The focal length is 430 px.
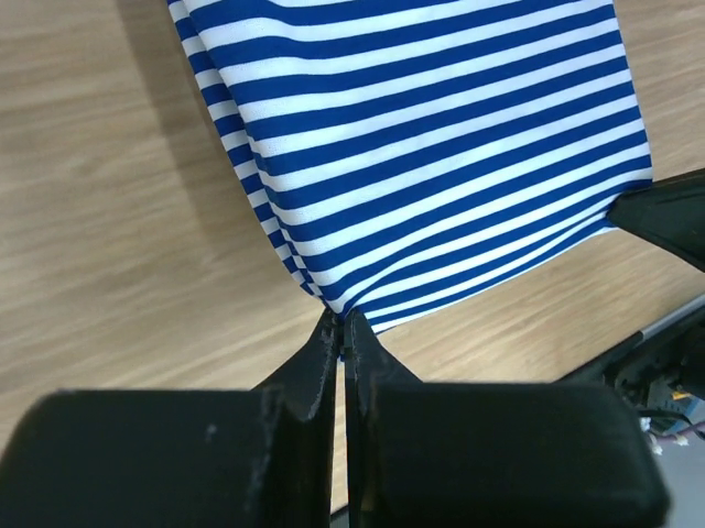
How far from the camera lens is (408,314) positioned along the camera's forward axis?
0.526 feet

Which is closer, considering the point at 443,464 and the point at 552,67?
the point at 443,464

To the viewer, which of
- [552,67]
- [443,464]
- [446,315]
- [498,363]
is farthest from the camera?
[498,363]

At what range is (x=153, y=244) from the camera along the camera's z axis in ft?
0.517

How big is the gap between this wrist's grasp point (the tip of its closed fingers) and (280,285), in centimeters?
4.7

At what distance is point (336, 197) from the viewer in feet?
0.420

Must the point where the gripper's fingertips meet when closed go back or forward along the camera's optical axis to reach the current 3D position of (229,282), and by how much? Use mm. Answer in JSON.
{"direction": "forward", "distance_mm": 26}

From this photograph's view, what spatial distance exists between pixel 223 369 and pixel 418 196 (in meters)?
0.112

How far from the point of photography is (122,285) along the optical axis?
0.516 feet

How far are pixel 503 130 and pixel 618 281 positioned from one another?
0.210 m

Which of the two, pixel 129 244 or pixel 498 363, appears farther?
pixel 498 363

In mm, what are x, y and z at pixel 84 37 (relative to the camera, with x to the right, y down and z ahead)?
(-81, -69, 129)

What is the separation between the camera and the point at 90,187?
0.143 metres

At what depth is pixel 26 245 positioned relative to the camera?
0.460 ft

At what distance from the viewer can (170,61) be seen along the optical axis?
0.462 feet

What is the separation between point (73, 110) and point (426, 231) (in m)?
0.119

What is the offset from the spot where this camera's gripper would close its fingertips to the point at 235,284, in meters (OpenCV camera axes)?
(-0.045, -0.011, 0.028)

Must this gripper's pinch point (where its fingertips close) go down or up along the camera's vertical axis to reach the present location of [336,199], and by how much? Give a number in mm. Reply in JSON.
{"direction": "up", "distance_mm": 38}

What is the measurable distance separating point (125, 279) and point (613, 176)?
192mm

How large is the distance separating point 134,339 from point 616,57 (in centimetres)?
21.5

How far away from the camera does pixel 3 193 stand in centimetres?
13.3

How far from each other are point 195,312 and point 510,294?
17.6cm

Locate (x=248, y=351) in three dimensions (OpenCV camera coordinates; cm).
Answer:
(-4.6, 3.7, 19.0)

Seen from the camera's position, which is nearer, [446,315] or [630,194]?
[630,194]

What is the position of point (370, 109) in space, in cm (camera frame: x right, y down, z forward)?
(0.5, -4.8, 13.3)

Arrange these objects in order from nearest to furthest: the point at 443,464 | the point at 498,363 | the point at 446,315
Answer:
the point at 443,464 → the point at 446,315 → the point at 498,363

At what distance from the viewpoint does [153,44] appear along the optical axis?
137mm
